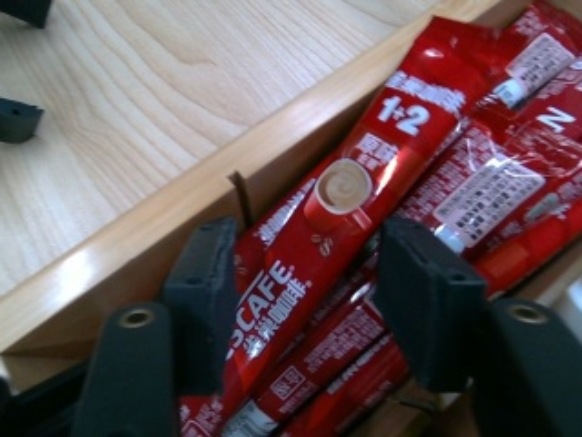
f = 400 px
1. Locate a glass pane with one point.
I can't spot any glass pane.
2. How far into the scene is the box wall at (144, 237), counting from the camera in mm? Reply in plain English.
96 mm or so.
